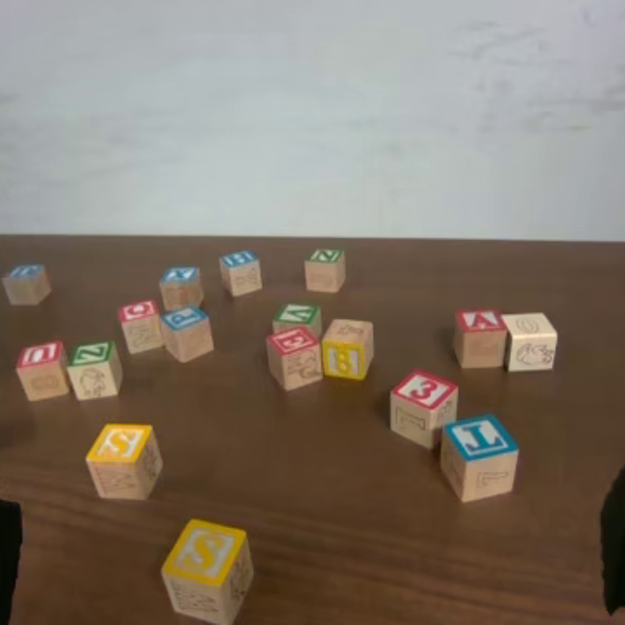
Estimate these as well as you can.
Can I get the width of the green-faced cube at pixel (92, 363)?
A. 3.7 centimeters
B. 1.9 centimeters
A. 3.7 centimeters
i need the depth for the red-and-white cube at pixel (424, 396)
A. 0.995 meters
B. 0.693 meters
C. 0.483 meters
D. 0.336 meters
D. 0.336 meters
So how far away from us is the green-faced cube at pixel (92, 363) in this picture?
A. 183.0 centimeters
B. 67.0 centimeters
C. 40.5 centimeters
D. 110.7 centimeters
C. 40.5 centimeters
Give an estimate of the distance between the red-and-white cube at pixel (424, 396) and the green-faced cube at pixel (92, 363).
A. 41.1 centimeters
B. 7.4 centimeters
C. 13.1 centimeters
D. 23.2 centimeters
D. 23.2 centimeters
